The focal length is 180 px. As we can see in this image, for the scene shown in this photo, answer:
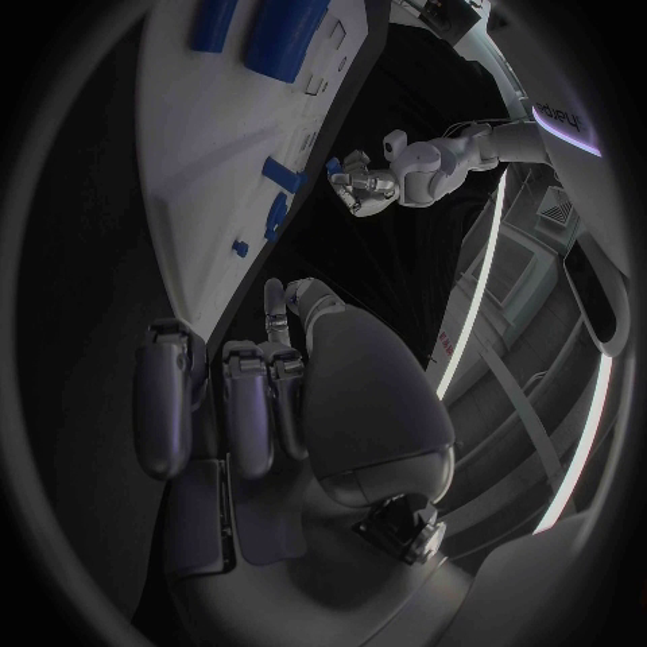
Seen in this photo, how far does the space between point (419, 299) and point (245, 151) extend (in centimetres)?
106.1

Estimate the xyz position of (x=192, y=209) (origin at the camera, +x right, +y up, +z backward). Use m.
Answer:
(-0.068, 0.049, -0.077)

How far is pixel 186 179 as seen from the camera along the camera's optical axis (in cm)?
6.6

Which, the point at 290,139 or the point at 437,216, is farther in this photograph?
the point at 437,216

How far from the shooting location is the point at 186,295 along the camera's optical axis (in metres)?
0.110

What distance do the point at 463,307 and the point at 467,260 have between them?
0.495 m

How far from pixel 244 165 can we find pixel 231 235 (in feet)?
0.200

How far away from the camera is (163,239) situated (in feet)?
0.240

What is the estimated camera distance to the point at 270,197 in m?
0.246

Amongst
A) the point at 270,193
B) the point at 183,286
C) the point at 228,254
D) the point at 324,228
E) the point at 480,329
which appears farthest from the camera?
the point at 480,329

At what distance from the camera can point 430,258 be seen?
0.898 meters

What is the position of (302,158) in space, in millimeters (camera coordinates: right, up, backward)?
(-29, 242, -279)

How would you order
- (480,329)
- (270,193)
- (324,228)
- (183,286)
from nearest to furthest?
(183,286)
(270,193)
(324,228)
(480,329)

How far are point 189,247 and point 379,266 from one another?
876 mm

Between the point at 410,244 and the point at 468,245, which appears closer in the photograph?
the point at 410,244

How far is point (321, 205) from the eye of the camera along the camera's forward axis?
0.723 meters

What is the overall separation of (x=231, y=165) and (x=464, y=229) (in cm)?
143.2

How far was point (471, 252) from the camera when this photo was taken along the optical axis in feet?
5.789

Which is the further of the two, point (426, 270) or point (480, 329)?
point (480, 329)

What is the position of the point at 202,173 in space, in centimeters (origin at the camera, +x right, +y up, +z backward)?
(-6.1, 6.4, -7.2)

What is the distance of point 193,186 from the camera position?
0.227 feet

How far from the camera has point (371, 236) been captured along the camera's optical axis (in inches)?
31.79

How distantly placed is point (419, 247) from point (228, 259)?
978 mm
